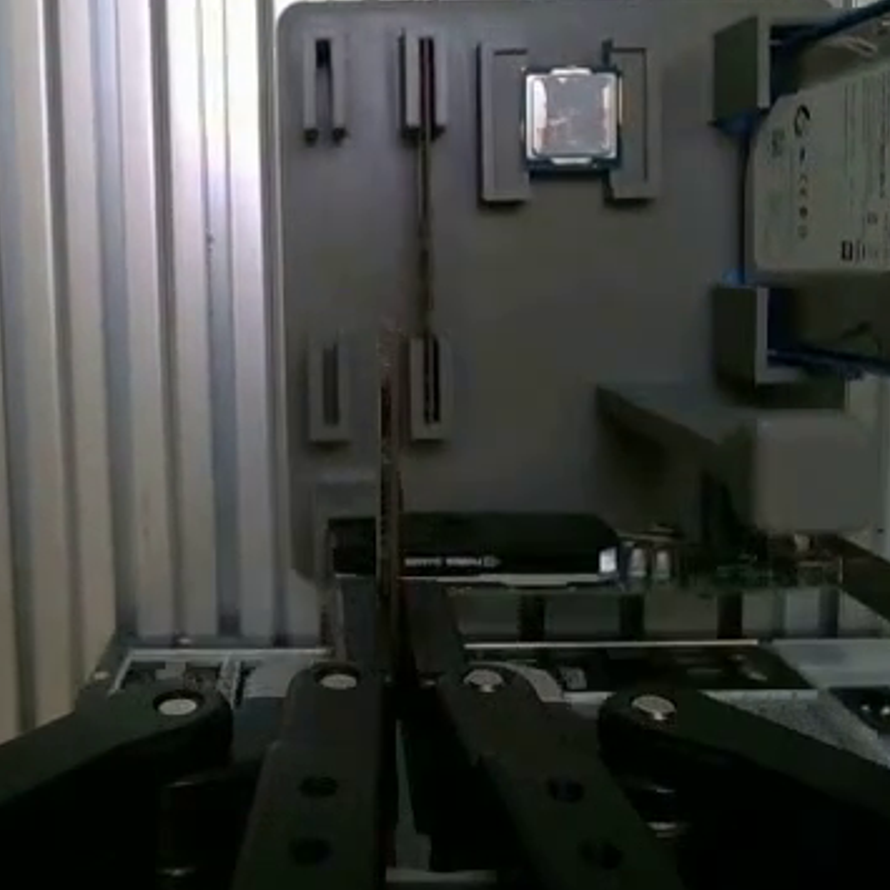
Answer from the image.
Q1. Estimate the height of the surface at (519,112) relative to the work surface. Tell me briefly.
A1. Its height is 1.7 centimeters.

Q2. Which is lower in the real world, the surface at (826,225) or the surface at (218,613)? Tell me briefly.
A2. It's the surface at (218,613).

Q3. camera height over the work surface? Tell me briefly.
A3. It's 37.4 centimeters up.

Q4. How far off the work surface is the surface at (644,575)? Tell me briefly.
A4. Its height is 7.7 centimeters.

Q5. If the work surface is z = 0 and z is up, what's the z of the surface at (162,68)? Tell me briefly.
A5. Its height is 0.0 centimeters.

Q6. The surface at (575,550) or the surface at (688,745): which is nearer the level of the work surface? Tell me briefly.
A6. It's the surface at (575,550).

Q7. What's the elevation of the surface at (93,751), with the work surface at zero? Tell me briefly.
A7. It's 28.3 centimeters up.

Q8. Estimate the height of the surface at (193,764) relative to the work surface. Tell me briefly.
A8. It's 27.6 centimeters up.

